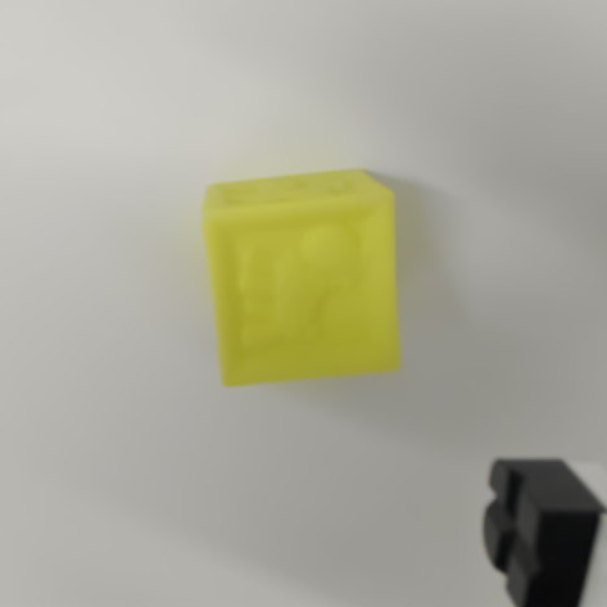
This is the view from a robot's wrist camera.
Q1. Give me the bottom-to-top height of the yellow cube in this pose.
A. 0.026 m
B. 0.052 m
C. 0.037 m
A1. B. 0.052 m

